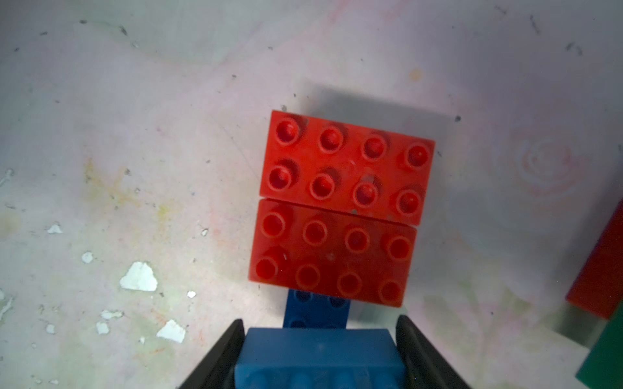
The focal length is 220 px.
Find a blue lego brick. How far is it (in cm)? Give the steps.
Location: (288, 358)
Endpoints: (238, 358), (400, 358)
Size in pixels = 400 - 238 = 162 px
Real size ≈ 6.0 cm
Depth = focal length × real size / size in pixels = 220 × 6.0 / 162 = 8.1 cm
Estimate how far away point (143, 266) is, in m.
0.127
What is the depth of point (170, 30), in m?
0.118
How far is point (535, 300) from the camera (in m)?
0.129
